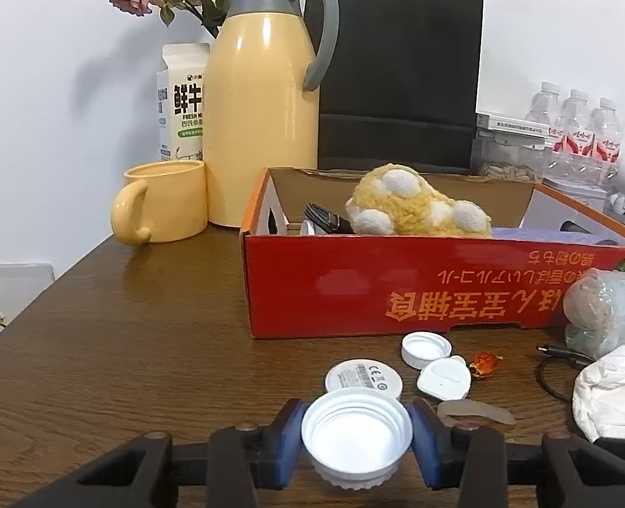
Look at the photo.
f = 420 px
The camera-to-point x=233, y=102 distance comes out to 43.2 cm.
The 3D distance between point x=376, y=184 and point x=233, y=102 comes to 23.8 cm.
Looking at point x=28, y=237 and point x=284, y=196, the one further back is point x=28, y=237.
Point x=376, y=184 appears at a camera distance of 27.3 cm.
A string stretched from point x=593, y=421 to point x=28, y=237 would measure 101.8 cm.
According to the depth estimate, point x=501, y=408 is 19.9 cm from the camera.
